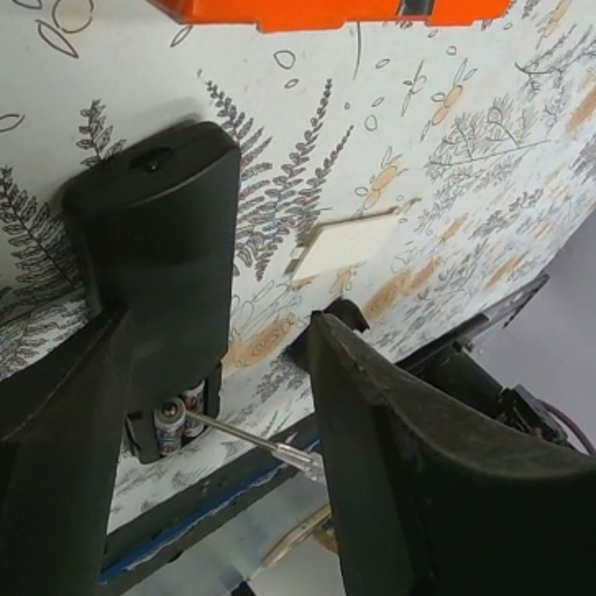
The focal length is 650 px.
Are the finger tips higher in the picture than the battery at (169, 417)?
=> yes
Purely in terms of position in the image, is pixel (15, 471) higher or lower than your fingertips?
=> lower
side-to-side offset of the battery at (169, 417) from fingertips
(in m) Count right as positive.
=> -0.017
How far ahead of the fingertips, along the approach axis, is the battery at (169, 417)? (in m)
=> 0.010
